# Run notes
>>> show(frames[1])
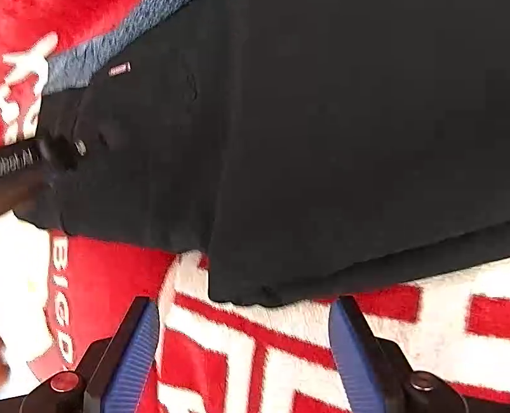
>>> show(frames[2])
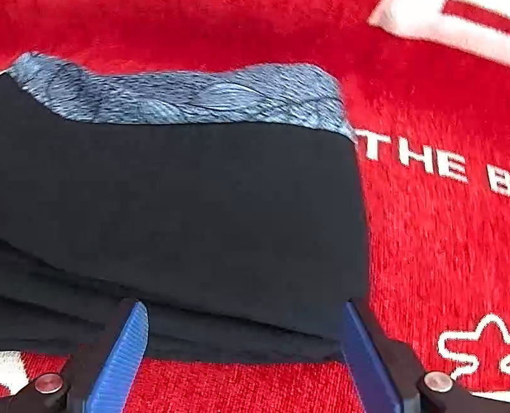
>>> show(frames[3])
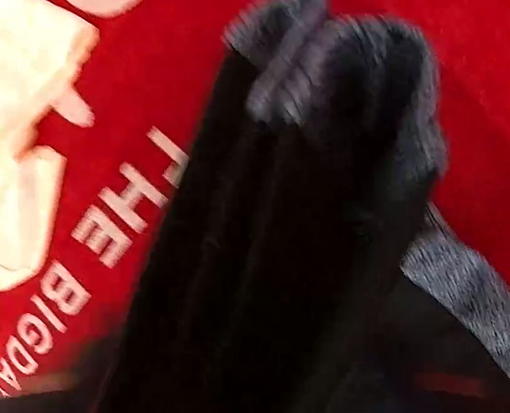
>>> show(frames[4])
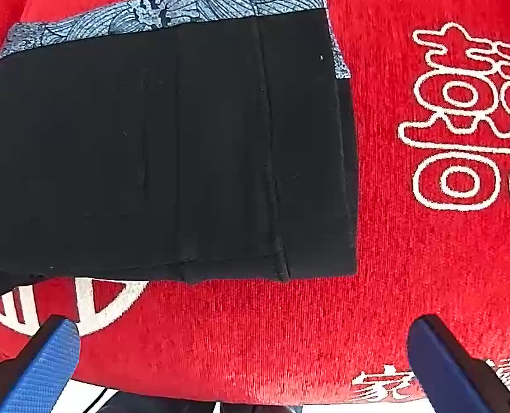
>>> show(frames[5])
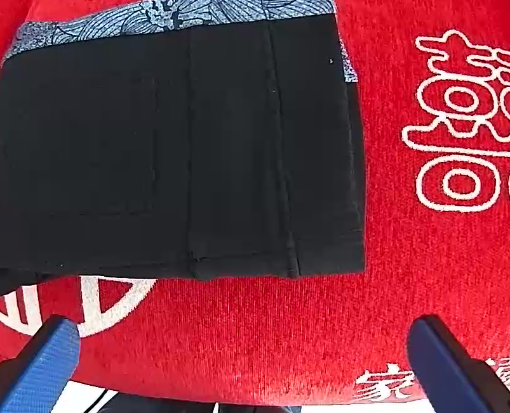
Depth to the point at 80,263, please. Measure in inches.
10.1

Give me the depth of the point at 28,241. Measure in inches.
10.1

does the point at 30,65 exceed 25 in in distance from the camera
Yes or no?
no

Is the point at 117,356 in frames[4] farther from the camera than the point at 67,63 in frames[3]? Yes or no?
yes

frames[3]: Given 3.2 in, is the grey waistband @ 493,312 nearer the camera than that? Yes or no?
no

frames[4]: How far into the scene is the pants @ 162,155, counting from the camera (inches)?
10.1

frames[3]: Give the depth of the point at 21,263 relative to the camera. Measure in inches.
10.3

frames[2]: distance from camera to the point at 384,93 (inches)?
12.4

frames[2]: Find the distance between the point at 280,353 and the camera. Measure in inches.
7.3

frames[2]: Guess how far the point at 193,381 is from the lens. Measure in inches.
7.4

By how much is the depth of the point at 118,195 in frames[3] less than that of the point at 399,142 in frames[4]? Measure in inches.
2.0

